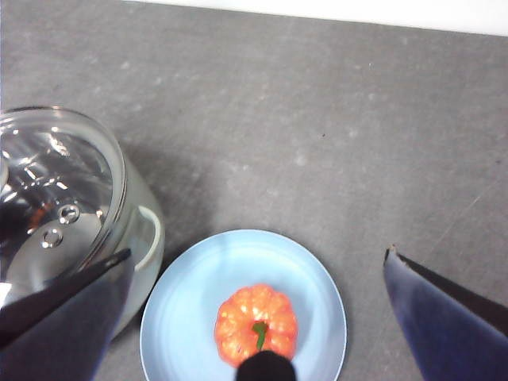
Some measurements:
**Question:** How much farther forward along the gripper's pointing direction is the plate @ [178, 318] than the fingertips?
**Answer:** 18.4 cm

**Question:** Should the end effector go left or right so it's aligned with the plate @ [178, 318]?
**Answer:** left

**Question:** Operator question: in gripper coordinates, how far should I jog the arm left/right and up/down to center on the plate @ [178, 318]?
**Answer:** 8.4 cm left and 18.8 cm down

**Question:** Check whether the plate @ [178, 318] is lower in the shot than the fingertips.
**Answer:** yes

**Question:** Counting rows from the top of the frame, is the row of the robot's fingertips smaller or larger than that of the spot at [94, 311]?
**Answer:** smaller

